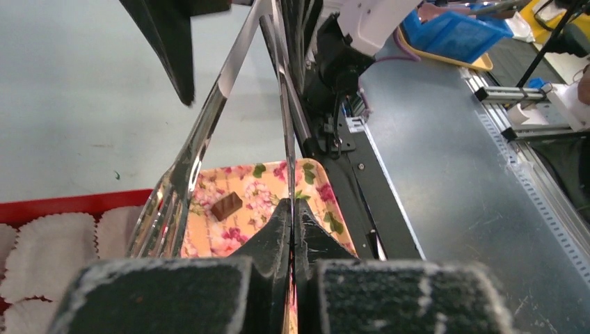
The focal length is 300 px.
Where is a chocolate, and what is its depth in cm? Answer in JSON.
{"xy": [228, 205], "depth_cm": 37.0}
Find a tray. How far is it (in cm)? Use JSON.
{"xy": [482, 64], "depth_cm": 79.7}
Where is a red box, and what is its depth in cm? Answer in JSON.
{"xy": [19, 212], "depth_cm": 27.4}
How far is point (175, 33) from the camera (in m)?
0.221
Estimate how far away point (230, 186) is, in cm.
39.8
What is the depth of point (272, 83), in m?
0.524
